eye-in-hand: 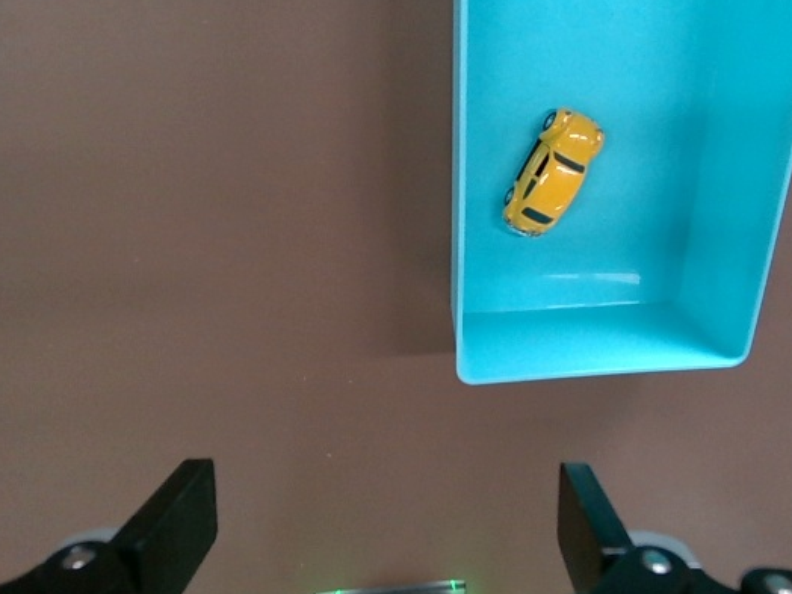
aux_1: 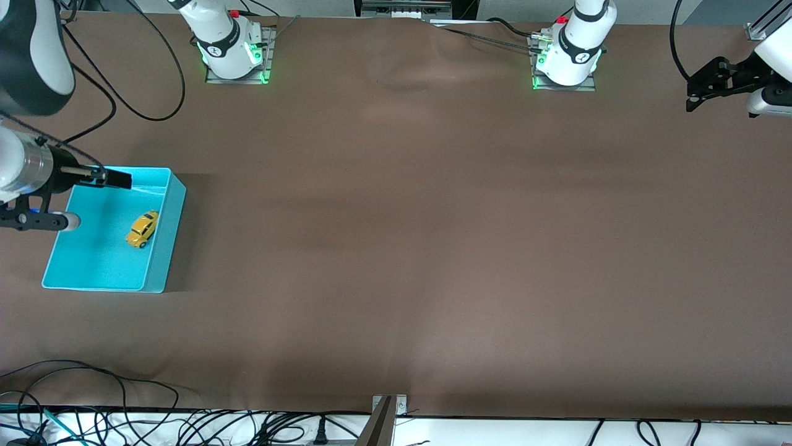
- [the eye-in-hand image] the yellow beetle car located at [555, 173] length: 4 inches
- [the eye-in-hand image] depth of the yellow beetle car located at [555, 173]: 18 inches
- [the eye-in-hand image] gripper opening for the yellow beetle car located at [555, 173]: 2 inches
